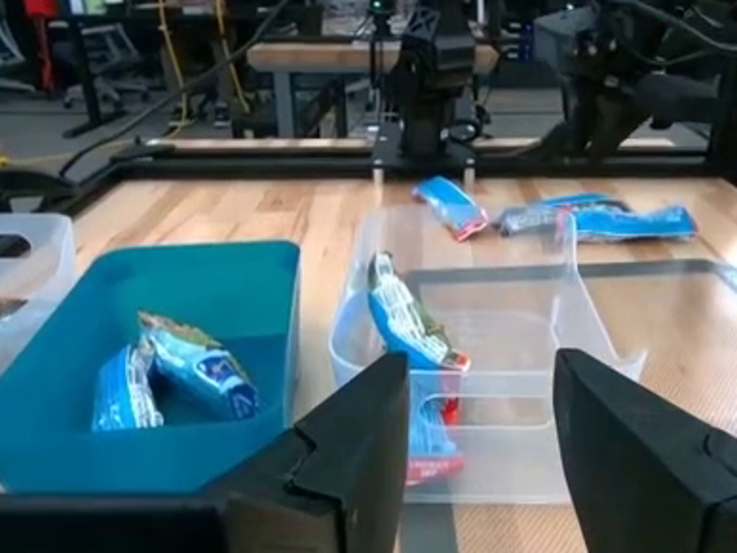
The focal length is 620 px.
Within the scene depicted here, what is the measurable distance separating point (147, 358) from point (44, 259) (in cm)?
13.6

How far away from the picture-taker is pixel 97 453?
0.834 ft

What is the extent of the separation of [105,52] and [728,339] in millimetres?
4272

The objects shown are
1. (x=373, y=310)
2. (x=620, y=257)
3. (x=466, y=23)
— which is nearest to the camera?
(x=373, y=310)

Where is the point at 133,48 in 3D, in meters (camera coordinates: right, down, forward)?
(-1.435, -1.407, 3.926)

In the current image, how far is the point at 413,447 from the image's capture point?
0.967 ft

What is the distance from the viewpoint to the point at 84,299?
0.373 metres

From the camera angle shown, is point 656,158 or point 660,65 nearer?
point 660,65

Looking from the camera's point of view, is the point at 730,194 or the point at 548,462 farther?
the point at 730,194

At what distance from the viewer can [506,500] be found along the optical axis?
290 mm

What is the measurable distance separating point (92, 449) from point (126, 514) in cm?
24.3

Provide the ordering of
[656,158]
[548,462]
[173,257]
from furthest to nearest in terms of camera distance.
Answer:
1. [656,158]
2. [173,257]
3. [548,462]

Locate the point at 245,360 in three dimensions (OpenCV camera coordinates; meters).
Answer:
(-0.079, 0.055, 0.412)

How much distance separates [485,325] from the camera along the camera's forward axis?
43.5cm

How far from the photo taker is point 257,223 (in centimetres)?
63.8

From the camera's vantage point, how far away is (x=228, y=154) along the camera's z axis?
31.93 inches

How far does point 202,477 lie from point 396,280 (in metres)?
0.159

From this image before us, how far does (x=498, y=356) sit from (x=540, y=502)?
0.412 ft

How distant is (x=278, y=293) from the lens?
425 millimetres

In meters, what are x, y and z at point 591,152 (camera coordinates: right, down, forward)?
(0.208, -0.115, 0.554)

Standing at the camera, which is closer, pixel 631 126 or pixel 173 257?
pixel 173 257

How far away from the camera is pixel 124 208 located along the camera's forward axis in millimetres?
689

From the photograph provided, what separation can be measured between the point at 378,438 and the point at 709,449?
38 mm
